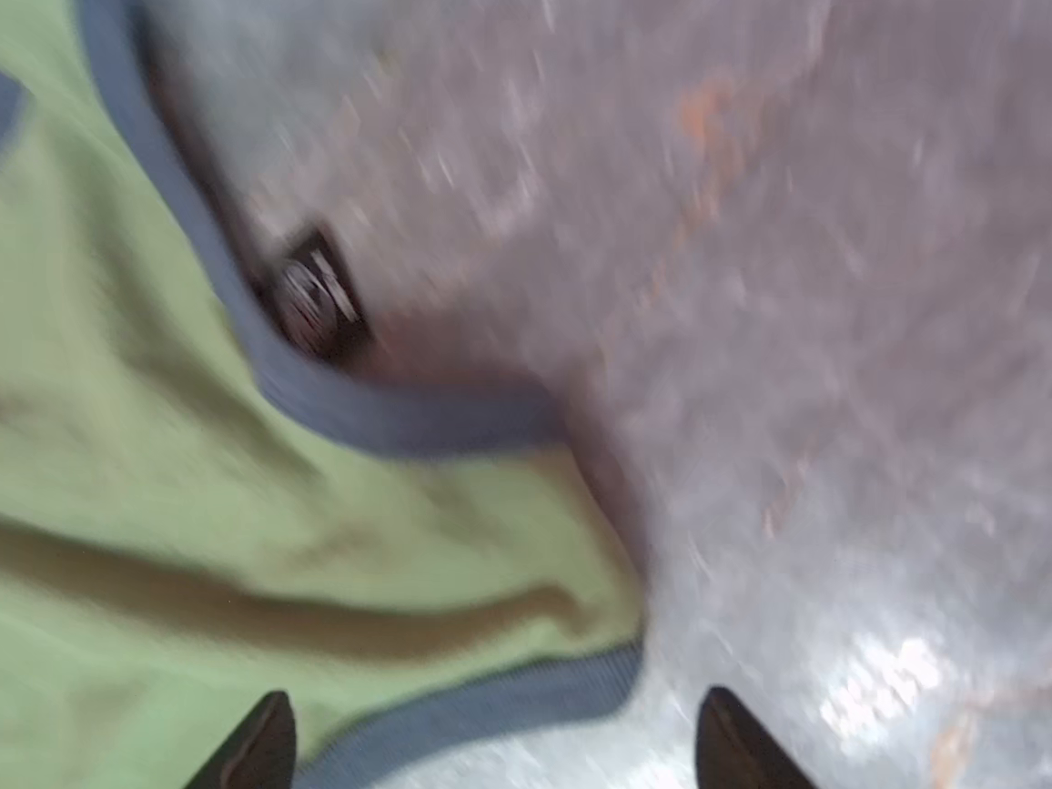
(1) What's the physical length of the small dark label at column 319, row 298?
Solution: 4.0 centimeters
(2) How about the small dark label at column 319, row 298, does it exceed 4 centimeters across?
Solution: no
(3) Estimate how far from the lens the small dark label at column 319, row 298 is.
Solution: 19.7 centimeters
